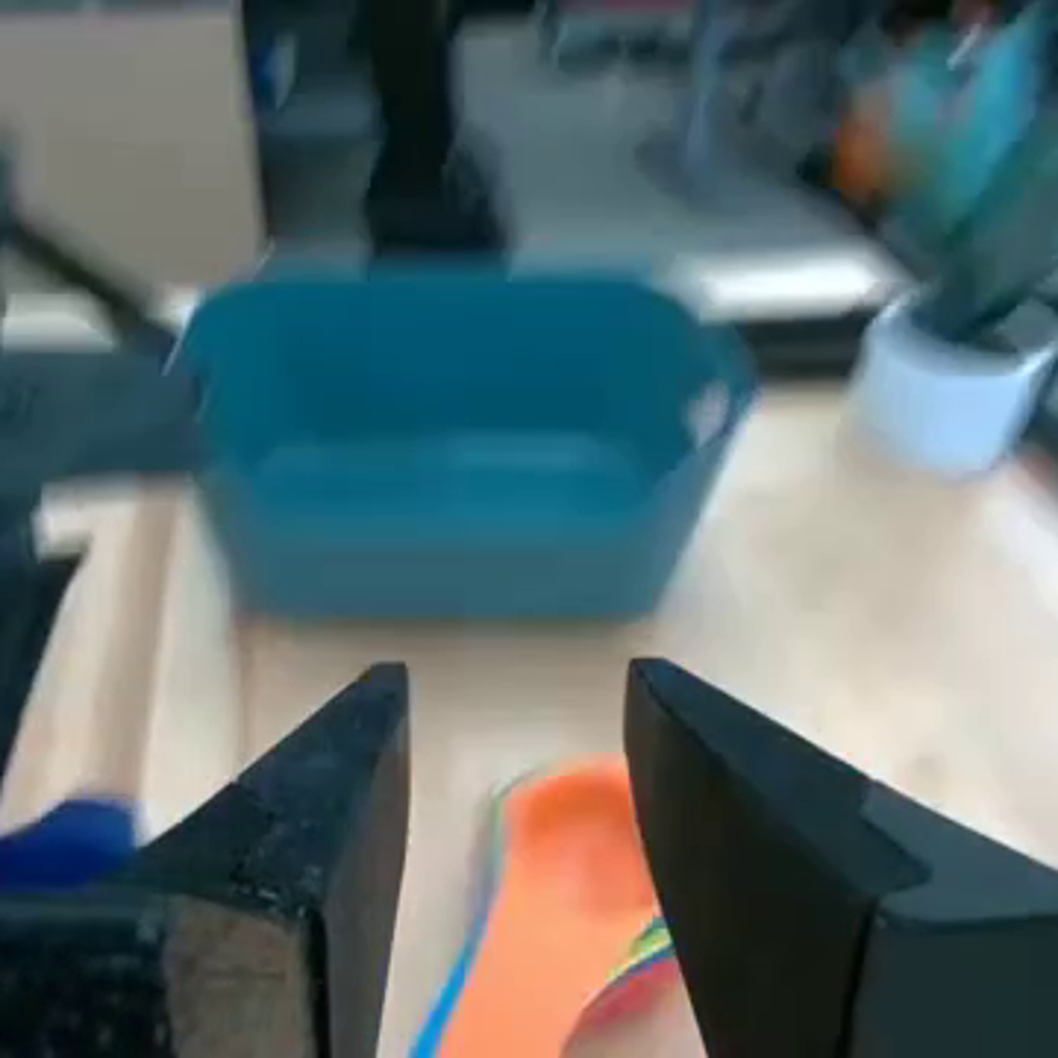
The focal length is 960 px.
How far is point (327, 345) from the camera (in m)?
0.53
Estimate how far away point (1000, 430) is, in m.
0.55
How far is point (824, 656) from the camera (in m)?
0.46
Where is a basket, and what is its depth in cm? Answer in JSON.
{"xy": [471, 421], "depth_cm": 56.1}
